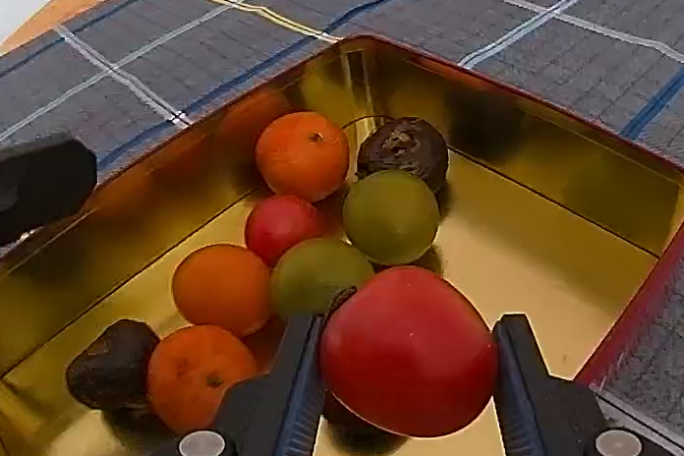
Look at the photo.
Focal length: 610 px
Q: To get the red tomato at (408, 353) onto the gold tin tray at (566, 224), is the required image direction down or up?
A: up
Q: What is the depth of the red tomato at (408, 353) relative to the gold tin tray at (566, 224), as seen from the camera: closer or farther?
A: closer
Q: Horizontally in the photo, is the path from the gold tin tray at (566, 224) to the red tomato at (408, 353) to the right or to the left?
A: left
